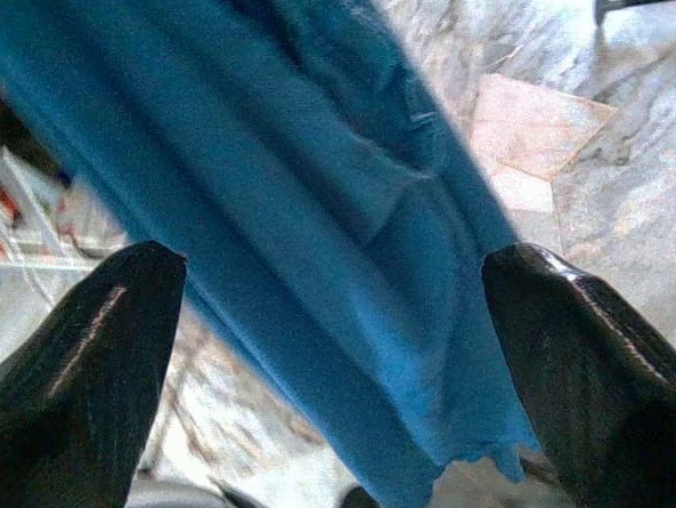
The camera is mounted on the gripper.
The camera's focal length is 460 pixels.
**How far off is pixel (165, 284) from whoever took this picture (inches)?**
3.5 inches

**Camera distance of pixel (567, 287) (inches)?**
2.9 inches

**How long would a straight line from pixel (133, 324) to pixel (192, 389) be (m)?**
1.041 metres

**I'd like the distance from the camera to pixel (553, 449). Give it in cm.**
7.7 centimetres

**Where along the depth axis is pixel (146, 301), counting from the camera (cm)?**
7.9 centimetres

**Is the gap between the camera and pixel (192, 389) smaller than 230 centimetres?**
yes

